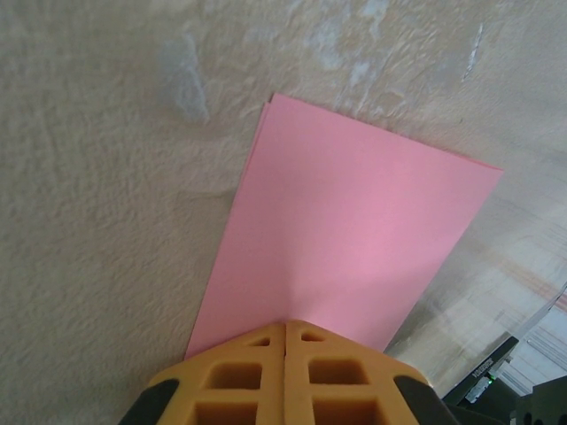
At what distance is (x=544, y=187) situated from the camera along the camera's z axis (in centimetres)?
17.7

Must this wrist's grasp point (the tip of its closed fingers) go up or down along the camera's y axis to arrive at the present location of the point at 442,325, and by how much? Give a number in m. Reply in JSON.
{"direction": "down", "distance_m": 0.034}

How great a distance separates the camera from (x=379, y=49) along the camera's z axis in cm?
6.2

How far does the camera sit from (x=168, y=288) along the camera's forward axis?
6.2cm

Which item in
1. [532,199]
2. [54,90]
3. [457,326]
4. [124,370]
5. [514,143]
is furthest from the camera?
[457,326]

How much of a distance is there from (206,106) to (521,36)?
8.8 centimetres

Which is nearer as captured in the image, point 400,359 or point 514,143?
point 514,143

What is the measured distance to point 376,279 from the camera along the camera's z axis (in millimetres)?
110

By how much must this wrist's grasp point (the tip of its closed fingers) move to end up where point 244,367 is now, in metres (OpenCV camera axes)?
(-0.008, -0.002, -0.022)

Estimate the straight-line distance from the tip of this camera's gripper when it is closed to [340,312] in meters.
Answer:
0.02

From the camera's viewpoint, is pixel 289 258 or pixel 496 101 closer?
pixel 289 258

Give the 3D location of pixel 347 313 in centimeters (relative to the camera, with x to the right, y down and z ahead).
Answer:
(2.2, 3.3, 11.1)

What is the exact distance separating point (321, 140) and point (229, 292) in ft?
0.12

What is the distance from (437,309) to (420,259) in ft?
0.23

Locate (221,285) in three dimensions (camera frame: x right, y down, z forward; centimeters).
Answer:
(-1.2, 1.5, 7.0)

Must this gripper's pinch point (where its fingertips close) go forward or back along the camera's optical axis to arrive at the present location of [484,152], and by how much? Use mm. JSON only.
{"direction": "forward", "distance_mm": 18}

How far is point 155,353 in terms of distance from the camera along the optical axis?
6.9 cm

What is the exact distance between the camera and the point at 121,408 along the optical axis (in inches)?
2.83

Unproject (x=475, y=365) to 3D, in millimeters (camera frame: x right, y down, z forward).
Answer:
(235, 186, 410)

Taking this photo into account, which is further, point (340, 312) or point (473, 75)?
point (340, 312)

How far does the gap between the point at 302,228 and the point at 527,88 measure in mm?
89

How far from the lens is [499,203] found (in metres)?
0.15

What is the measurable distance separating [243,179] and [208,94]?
0.053 feet

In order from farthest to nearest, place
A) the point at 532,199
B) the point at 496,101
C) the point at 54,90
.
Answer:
the point at 532,199 → the point at 496,101 → the point at 54,90

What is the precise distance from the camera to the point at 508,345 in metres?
0.47

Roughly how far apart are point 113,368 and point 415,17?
3.42 inches

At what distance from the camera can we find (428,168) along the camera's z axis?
0.305 feet
